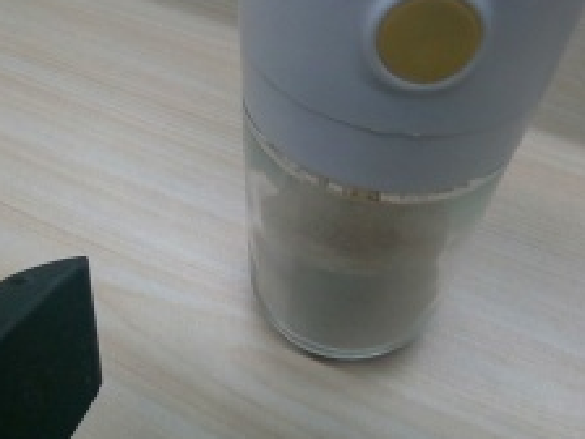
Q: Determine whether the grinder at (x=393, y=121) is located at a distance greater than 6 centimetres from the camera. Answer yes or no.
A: Yes.
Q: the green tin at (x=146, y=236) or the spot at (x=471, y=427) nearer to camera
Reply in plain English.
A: I can't tell, because I don't see any green tin.
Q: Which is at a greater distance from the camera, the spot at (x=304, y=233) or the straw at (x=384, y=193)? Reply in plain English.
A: I'd need a view that shows the straw, and this one doesn't.
